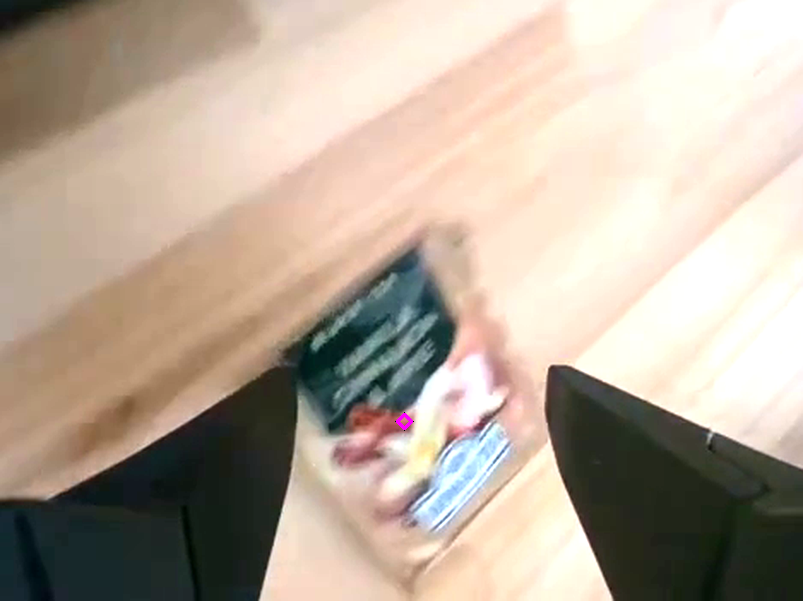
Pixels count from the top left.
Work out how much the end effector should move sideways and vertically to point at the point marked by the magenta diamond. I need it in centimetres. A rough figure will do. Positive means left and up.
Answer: 0, -2
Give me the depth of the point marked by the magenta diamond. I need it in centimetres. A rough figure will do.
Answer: 13
